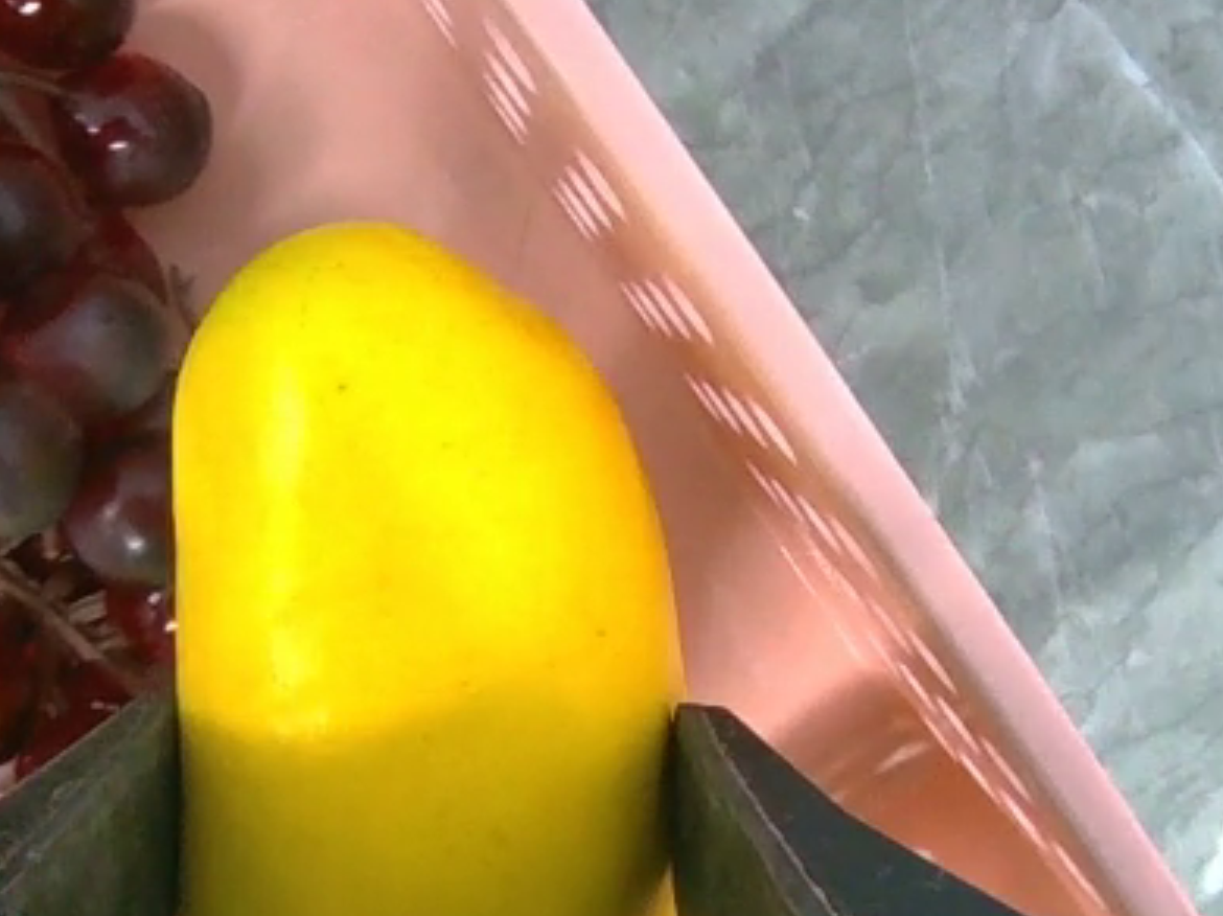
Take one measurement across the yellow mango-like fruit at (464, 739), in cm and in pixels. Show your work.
Actual size ≈ 4.7 cm
Edges: (184, 745), (667, 736)
Size in the image = √((667 - 184)² + (745 - 736)²) = 483 px
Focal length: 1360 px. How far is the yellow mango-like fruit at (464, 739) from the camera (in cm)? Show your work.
Distance = focal length × actual size / size in the image = 1360 × 4.7 / 483 = 13.2 cm
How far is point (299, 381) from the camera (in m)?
0.124
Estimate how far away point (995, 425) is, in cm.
20.5
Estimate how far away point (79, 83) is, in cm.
17.8
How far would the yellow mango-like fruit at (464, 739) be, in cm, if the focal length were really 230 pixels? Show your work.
Distance = focal length × actual size / size in the image = 230 × 4.7 / 483 = 2.2 cm
